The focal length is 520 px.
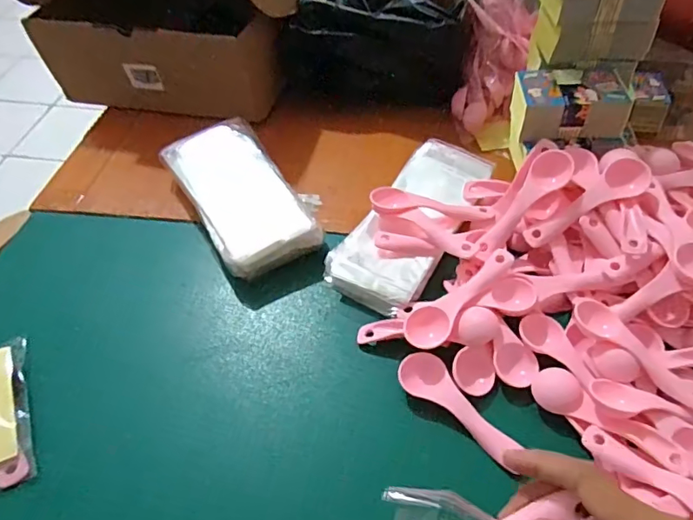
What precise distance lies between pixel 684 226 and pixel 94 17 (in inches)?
23.84

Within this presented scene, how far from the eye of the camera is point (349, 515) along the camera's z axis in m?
0.432

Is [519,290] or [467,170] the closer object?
[519,290]

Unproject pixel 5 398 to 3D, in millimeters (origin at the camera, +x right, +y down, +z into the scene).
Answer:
(-242, 100, 402)

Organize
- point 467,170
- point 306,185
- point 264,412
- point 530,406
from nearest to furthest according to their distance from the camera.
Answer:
point 530,406 < point 264,412 < point 467,170 < point 306,185

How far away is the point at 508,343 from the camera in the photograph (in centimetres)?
39.4

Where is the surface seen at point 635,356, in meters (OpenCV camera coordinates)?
(0.214, 0.072, 0.362)

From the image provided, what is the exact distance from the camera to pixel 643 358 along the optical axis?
361 millimetres

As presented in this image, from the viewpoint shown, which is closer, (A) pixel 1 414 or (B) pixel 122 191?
(A) pixel 1 414

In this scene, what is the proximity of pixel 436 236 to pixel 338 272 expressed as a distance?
0.091 metres

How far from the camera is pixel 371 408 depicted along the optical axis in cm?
44.8

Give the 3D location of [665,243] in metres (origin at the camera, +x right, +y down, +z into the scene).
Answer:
(0.254, -0.013, 0.386)

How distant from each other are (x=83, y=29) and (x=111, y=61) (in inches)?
1.51

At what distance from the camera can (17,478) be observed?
38.3 centimetres

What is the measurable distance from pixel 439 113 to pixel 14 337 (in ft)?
1.507

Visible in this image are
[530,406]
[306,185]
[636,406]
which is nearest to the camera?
[636,406]

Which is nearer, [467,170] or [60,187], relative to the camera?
[467,170]

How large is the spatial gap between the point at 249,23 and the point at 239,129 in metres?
0.105

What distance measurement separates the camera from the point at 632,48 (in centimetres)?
45.5

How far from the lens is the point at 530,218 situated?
17.68 inches

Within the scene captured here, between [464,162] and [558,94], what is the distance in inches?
4.26

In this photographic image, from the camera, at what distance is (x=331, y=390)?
45.8 cm

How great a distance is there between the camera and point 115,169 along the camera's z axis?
590 mm
